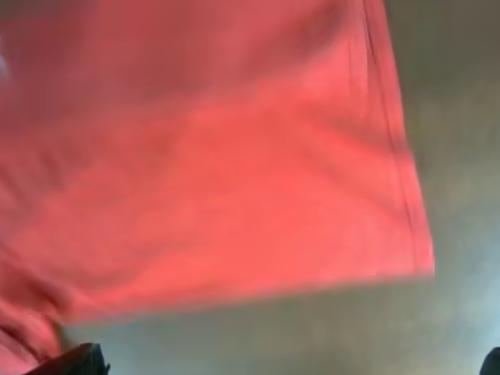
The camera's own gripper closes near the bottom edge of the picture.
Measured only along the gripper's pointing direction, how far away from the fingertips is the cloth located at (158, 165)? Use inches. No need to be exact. 12
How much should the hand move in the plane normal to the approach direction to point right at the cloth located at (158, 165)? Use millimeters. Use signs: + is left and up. +130, -39
